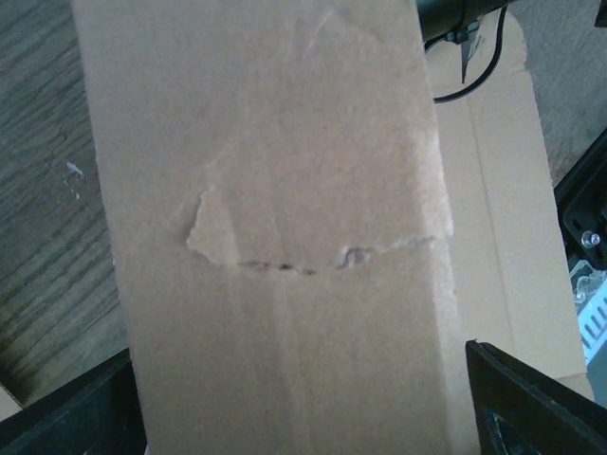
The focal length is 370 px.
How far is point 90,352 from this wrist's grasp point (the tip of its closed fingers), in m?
0.197

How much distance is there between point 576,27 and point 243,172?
0.424 meters

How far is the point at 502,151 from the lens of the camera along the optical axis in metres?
0.316

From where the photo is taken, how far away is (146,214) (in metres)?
0.072

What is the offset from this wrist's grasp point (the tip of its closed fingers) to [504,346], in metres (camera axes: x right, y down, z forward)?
(0.162, 0.061, 0.209)

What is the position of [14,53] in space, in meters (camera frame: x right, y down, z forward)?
(-0.182, -0.110, 0.229)

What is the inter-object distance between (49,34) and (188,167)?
243 mm

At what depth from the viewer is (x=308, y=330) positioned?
0.239ft

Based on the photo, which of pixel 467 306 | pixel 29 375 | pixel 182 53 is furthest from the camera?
pixel 467 306

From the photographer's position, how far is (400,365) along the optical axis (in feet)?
0.241

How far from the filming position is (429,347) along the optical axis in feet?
0.242

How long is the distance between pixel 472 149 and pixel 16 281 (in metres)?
0.341

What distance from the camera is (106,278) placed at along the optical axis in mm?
235

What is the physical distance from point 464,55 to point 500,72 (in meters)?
0.038

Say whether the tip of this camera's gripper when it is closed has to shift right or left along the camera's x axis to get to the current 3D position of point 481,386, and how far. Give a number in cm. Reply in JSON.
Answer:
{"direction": "right", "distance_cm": 4.1}

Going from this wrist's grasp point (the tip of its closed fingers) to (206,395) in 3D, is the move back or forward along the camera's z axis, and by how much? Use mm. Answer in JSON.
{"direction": "back", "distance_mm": 20}

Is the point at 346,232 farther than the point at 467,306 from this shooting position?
No

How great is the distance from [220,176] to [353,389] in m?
0.049

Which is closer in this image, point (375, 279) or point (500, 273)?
point (375, 279)

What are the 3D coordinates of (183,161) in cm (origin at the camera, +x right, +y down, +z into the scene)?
(-2.4, -1.3, 7.2)

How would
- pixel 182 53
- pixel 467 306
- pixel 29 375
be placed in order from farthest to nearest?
pixel 467 306 → pixel 29 375 → pixel 182 53

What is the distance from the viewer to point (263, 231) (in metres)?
0.072

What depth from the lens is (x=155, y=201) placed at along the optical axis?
0.072m

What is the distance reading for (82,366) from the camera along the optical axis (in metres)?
0.229

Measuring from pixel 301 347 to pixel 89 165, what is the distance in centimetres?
22.4

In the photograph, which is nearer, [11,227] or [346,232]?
[346,232]

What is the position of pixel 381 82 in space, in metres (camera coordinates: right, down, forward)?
(0.014, -0.029, 0.071)
